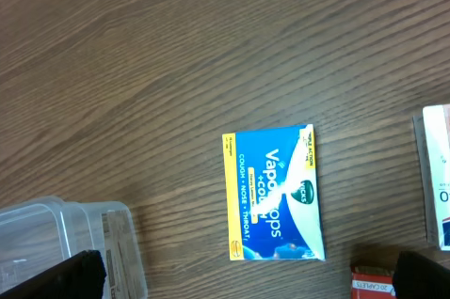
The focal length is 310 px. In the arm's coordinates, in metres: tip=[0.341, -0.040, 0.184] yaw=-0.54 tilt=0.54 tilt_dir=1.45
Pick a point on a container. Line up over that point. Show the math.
Container: at (9, 243)
Spot straight below the gripper: (292, 209)
Error right in the image ~ -0.345 m
Error up in the image ~ -0.056 m
Image right, in the arm's axes = (cos(yaw), sin(yaw)) = (cos(-0.54), sin(-0.54)) = (0.858, -0.514)
Image up, in the arm's axes = (-sin(yaw), cos(yaw)) = (0.514, 0.858)
Move = error right * image right + error up * image up = -0.345 * (0.858, -0.514) + (-0.056) * (0.514, 0.858) = (-0.325, 0.129) m
Goal = tip + move = (0.341, -0.040) + (-0.325, 0.129) = (0.016, 0.089) m
Distance to move = sqrt((-0.325)**2 + 0.129**2) = 0.350 m
Lined up before moving (within 0.02 m)? 0.350 >= 0.02, so no
